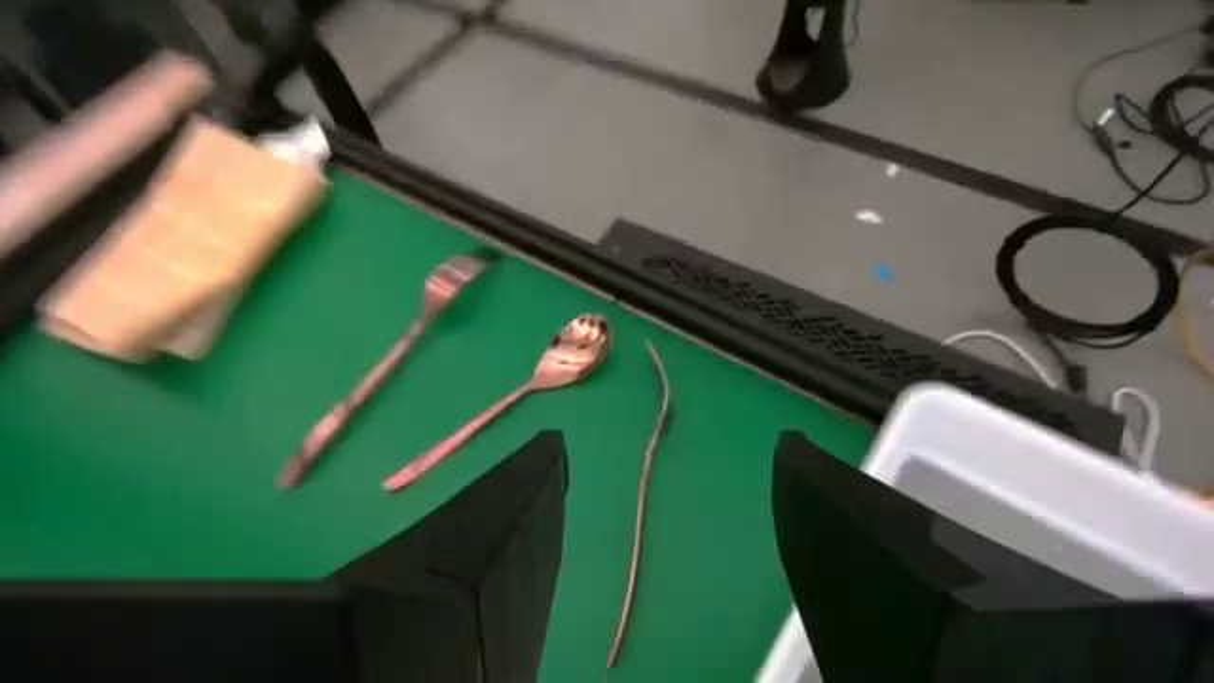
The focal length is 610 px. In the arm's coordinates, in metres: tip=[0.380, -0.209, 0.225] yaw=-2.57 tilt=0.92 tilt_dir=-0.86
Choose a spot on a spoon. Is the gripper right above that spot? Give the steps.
Spoon: at (575, 351)
Going straight down, the gripper lands at: (710, 618)
Offset right in the image ~ -0.069 m
Offset up in the image ~ 0.148 m
Image right, in the arm's axes = (cos(yaw), sin(yaw)) = (cos(-2.57), sin(-2.57)) = (-0.841, -0.541)
Image up, in the arm's axes = (-sin(yaw), cos(yaw)) = (0.541, -0.841)
Move = offset right * image right + offset up * image up = -0.069 * (-0.841, -0.541) + 0.148 * (0.541, -0.841) = (0.138, -0.087) m
New position = tip + move = (0.380, -0.209) + (0.138, -0.087) = (0.518, -0.296) m
Distance to move = sqrt(0.138**2 + (-0.087)**2) = 0.163 m
Lined up (within 0.02 m)? 0.163 >= 0.02, so no
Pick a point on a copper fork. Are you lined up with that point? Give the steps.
Copper fork: at (458, 272)
Going straight down, the gripper lands at: (710, 618)
Offset right in the image ~ -0.149 m
Offset up in the image ~ 0.211 m
Image right, in the arm's axes = (cos(yaw), sin(yaw)) = (cos(-2.57), sin(-2.57)) = (-0.841, -0.541)
Image up, in the arm's axes = (-sin(yaw), cos(yaw)) = (0.541, -0.841)
Move = offset right * image right + offset up * image up = -0.149 * (-0.841, -0.541) + 0.211 * (0.541, -0.841) = (0.239, -0.097) m
New position = tip + move = (0.380, -0.209) + (0.239, -0.097) = (0.619, -0.306) m
Distance to move = sqrt(0.239**2 + (-0.097)**2) = 0.258 m
Lined up (within 0.02 m)? 0.258 >= 0.02, so no
